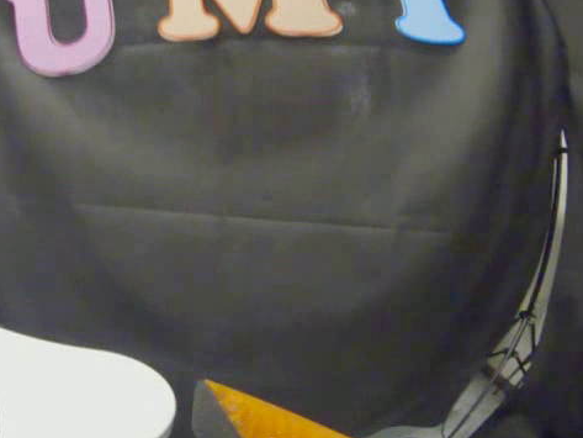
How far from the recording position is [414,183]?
2.255 ft

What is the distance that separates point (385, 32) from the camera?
63.7 centimetres

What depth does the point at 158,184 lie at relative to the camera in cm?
61.6

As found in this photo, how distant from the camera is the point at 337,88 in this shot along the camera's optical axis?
2.095 feet

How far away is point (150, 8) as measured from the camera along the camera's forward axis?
0.57 meters

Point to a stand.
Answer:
(520, 352)

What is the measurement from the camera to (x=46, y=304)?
2.063 ft

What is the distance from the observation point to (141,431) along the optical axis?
38.0 centimetres

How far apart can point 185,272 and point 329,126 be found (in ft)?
1.21

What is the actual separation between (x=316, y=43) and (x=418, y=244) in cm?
42.7

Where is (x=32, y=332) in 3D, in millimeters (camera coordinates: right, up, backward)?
(-488, -271, -634)

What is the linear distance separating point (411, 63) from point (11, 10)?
0.77m

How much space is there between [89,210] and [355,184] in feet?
1.50

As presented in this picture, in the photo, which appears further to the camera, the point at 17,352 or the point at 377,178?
the point at 377,178

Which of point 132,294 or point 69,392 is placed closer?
point 69,392

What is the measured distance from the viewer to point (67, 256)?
2.022ft

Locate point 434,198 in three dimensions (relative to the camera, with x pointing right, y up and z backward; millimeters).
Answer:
(275, 40, -699)
